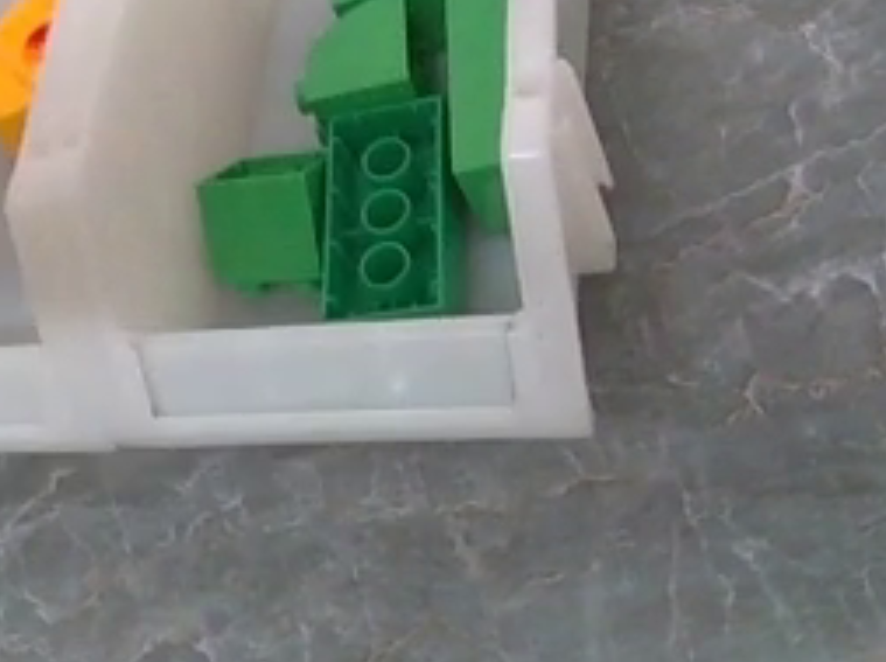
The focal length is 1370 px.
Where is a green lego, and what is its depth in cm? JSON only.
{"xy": [393, 215], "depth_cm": 35.7}
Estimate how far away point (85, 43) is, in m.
0.342
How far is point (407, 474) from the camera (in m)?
0.339
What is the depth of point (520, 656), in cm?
30.7
